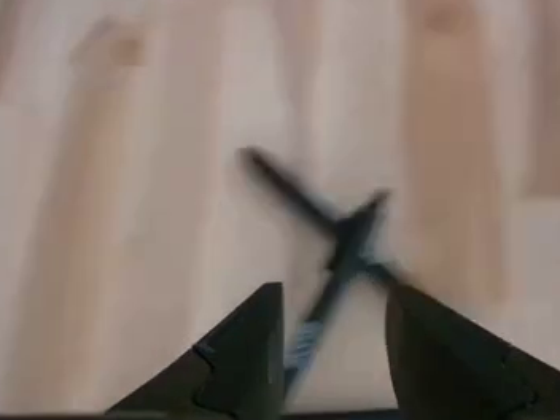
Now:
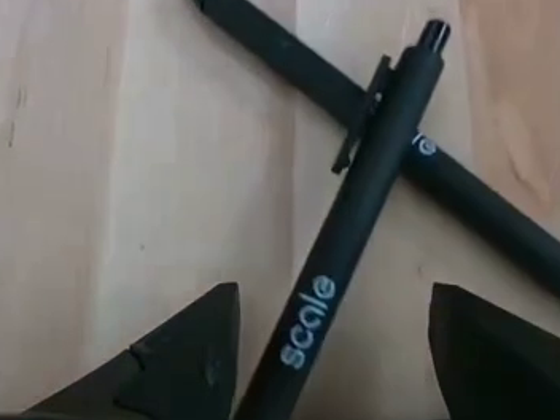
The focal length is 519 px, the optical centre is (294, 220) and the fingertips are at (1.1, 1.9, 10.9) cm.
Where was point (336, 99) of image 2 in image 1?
[330, 227]
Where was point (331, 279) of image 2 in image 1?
[321, 322]
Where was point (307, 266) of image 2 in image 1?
[309, 316]
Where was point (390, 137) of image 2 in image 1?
[358, 253]
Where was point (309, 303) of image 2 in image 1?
[307, 333]
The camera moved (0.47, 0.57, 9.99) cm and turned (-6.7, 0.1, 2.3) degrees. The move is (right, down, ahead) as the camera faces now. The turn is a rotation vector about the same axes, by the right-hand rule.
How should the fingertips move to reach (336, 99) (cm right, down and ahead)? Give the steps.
In image 1: (330, 227)
Lens distortion: small
Without the rotation = (330, 227) rotated by (6.7, -0.1, -2.3) degrees = (328, 165)
Parallax in y = 165 - 99 = 66 px
Pixels from centre = 165 - 220 = -55 px
Depth = (focal length × move down - pixels from centre × move ahead) / parallax = (519 × 0.57 - (-55) × 9.99) / 66 = (295.83 - (-549.45)) / 66 = 845.28 / 66 = 12.8 cm
Right of the camera = (x - centre x) × depth / focal length = (336 - 294) × 12.8 / 519 = 1.0 cm
Down from the camera = (y - centre y) × depth / focal length = (99 - 220) × 12.8 / 519 = -3.0 cm
From the fingertips = (right, down, depth) - fingertips = (1.0, -3.0, 12.8) - (1.1, 1.9, 10.9) = (-0.1, -4.9, 1.9) cm
Between the fingers? no
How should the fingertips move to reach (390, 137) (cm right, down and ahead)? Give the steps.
In image 1: (358, 253)
Lens distortion: small
Without the rotation = (358, 253) rotated by (6.7, -0.1, -2.3) degrees = (357, 190)
Parallax in y = 190 - 137 = 53 px
Pixels from centre = 190 - 220 = -30 px
Depth = (focal length × move down - pixels from centre × move ahead) / parallax = (519 × 0.57 - (-30) × 9.99) / 53 = (295.83 - (-299.7)) / 53 = 595.53 / 53 = 11.2 cm
Right of the camera = (x - centre x) × depth / focal length = (390 - 294) × 11.2 / 519 = 2.1 cm
Down from the camera = (y - centre y) × depth / focal length = (137 - 220) × 11.2 / 519 = -1.8 cm
From the fingertips = (right, down, depth) - fingertips = (2.1, -1.8, 11.2) - (1.1, 1.9, 10.9) = (1.0, -3.7, 0.3) cm
Between the fingers? no
